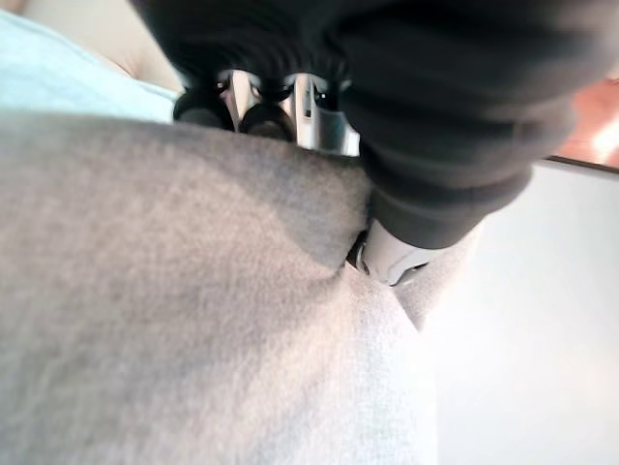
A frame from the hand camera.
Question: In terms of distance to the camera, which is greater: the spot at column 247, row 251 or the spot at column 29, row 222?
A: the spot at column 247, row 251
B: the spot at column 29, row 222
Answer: A

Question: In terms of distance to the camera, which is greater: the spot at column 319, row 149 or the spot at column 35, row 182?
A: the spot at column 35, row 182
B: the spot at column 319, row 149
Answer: B

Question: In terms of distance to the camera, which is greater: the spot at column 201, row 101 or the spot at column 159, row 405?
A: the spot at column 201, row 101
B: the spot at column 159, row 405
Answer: A

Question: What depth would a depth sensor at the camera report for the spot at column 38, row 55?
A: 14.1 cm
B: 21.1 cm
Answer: A

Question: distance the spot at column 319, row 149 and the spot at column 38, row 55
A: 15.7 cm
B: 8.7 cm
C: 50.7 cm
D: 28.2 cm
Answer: A

